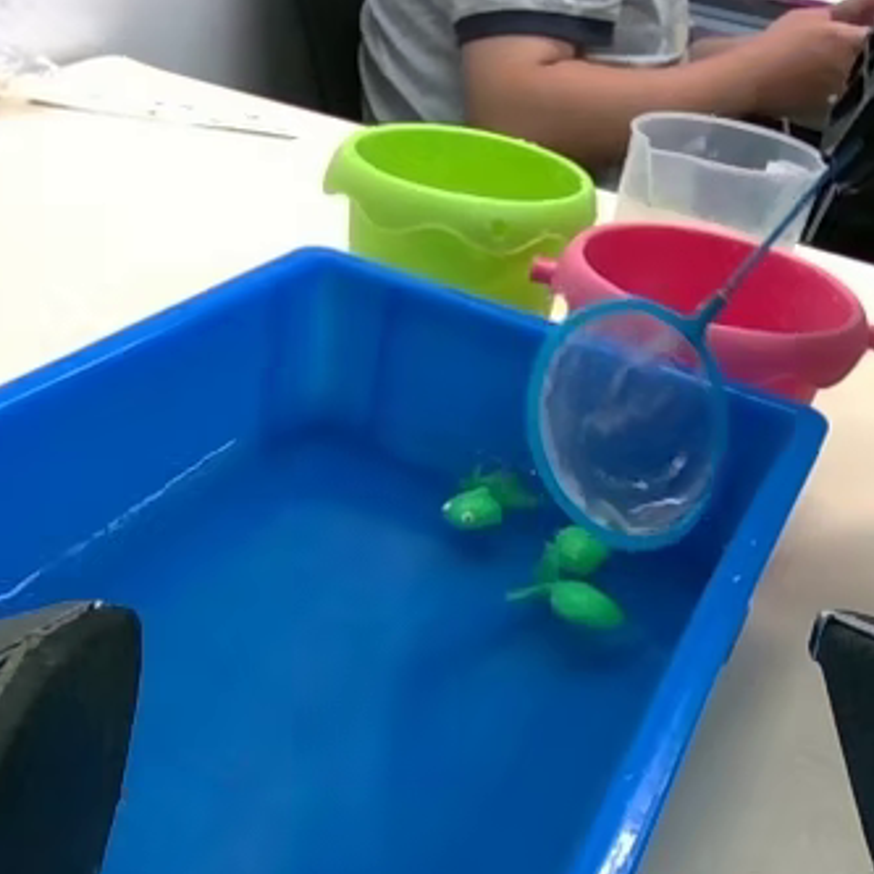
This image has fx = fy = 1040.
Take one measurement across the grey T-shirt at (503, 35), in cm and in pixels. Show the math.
Real size ≈ 29.2 cm
Edge pixels: (363, 35), (686, 35)
Size in the image = 686 - 363 = 323 px
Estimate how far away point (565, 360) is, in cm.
28.9
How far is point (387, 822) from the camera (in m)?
0.237
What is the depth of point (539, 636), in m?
0.298
